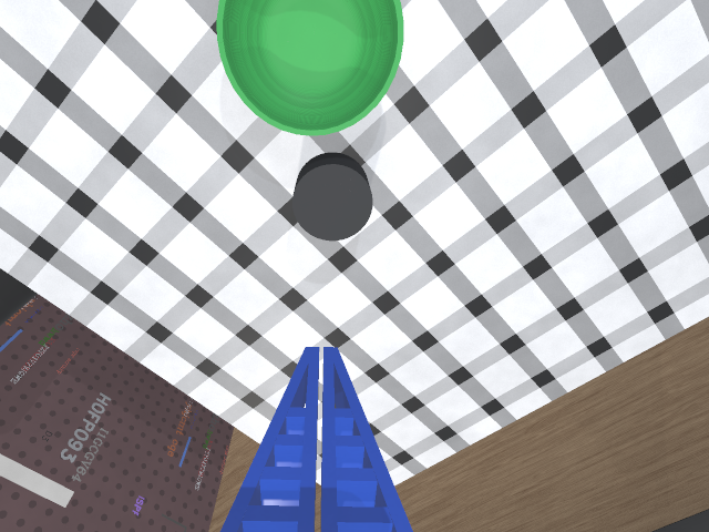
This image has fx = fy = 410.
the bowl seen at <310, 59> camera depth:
9in.
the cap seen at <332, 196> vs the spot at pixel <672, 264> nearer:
The cap seen at <332, 196>.
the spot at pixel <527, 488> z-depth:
66in.
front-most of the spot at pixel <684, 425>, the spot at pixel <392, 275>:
The spot at pixel <392, 275>.
